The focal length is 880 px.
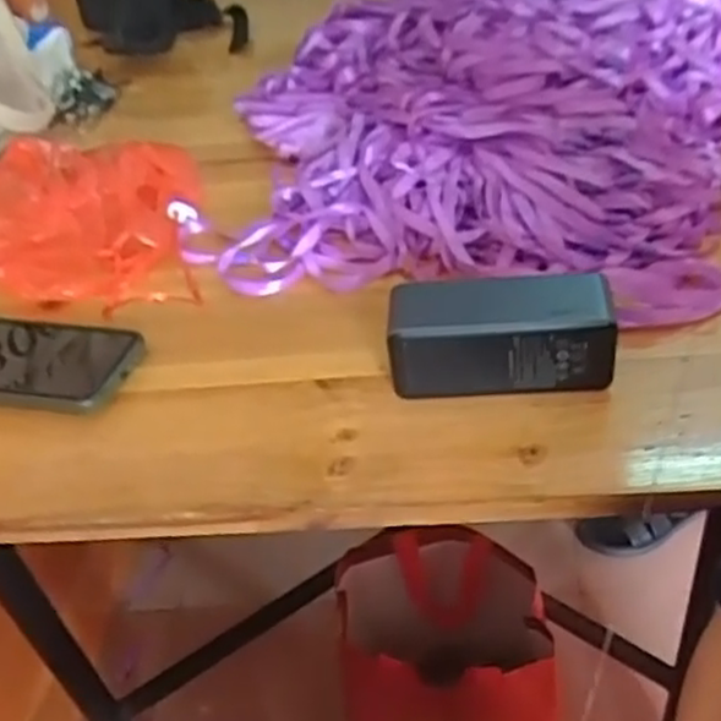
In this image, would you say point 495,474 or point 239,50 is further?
point 239,50

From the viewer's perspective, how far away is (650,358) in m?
0.537

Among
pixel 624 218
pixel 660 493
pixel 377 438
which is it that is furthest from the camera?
pixel 624 218

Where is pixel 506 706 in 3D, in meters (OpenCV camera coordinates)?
(0.152, 0.365, 0.894)

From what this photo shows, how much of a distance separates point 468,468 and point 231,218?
0.371 m

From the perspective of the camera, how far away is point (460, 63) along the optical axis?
718mm

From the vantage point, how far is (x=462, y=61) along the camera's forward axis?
71.7cm

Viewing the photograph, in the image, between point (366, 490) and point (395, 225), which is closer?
point (366, 490)

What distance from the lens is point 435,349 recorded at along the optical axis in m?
0.503

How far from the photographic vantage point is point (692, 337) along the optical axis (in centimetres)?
54.9

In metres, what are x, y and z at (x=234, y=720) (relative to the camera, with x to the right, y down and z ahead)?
(-0.170, 0.483, 1.170)

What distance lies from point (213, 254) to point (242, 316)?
74 millimetres

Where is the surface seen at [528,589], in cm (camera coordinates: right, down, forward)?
(20.3, 27.8, 104.2)

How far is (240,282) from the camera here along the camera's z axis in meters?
0.645

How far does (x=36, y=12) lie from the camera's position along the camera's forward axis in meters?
1.008

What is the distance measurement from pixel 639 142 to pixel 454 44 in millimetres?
171

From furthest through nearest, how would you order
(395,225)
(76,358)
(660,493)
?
(76,358) → (395,225) → (660,493)

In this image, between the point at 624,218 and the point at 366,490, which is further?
the point at 624,218

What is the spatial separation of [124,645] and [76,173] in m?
0.820

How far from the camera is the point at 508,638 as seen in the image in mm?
1049

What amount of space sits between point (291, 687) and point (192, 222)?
2.348 ft

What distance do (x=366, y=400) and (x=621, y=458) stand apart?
0.156 meters

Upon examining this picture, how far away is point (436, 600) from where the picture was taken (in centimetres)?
103.7
